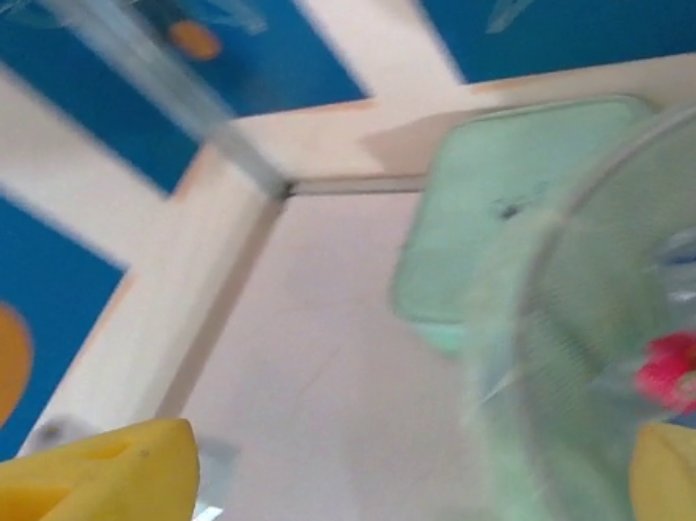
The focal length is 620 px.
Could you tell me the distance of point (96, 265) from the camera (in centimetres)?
78.7

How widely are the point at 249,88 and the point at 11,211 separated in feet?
1.011

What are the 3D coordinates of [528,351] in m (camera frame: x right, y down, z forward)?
(0.082, 0.041, 0.276)

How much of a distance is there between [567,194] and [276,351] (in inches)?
21.13

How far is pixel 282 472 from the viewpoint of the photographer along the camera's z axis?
673 millimetres

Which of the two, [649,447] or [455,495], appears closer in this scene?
[649,447]

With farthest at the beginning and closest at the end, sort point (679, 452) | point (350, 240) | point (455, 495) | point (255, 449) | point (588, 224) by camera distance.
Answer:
point (350, 240) → point (255, 449) → point (455, 495) → point (588, 224) → point (679, 452)

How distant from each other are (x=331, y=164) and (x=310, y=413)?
0.364 metres

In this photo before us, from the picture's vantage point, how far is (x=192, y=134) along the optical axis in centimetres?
87.7

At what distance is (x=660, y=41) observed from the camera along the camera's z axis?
496 mm

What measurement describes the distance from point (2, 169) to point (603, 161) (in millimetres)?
642

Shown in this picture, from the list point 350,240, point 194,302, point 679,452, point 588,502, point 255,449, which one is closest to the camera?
point 679,452

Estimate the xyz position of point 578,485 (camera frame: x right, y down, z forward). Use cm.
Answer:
(9.0, 8.7, 23.6)

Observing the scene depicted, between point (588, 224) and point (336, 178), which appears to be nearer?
point (588, 224)

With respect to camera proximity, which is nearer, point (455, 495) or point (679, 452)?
point (679, 452)

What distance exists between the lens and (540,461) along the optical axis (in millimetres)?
241

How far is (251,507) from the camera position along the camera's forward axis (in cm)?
67.1

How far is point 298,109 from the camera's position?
0.805m

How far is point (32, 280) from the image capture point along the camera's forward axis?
73.1 centimetres

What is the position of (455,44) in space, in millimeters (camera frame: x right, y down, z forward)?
(107, -214, 595)

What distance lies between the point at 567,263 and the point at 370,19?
1.333 feet

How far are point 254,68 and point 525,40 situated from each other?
1.147 ft

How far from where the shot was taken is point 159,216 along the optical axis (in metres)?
0.848
